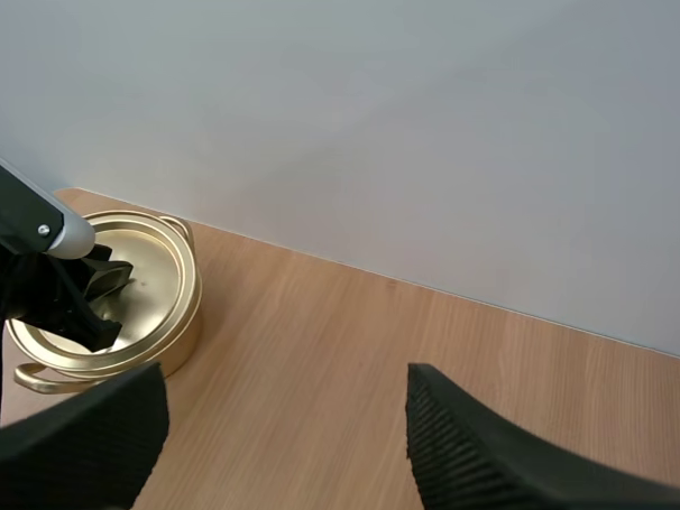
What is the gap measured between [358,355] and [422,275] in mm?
118

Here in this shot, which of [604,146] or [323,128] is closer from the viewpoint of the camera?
[604,146]

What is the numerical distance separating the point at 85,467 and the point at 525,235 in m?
0.39

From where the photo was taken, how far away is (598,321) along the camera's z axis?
44.3 cm

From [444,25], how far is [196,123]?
27.3 cm

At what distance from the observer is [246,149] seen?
450 mm

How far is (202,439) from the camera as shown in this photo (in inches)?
16.01

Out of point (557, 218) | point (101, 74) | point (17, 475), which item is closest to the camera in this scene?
point (17, 475)

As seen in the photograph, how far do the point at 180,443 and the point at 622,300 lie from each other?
0.44m

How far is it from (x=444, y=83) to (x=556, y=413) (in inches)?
12.46

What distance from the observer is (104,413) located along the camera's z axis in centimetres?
8.5

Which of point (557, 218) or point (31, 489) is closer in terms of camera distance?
point (31, 489)

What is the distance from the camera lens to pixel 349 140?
1.276 ft

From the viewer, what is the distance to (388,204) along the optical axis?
1.413 feet

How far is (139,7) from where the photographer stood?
366 millimetres

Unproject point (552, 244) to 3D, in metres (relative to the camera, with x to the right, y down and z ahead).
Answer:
(0.190, -0.009, 0.390)

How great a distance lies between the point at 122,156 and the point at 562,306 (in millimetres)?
548

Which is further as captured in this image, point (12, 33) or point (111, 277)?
point (12, 33)

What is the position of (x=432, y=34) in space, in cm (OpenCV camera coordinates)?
(6.2, -14.8, 29.2)

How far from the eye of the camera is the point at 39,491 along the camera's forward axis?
6.7 cm

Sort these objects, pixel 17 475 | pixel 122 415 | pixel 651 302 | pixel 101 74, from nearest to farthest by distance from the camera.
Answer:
pixel 17 475 → pixel 122 415 → pixel 651 302 → pixel 101 74

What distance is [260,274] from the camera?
1.761 feet

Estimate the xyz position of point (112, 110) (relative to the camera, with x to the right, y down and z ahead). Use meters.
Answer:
(-0.257, -0.164, 0.486)
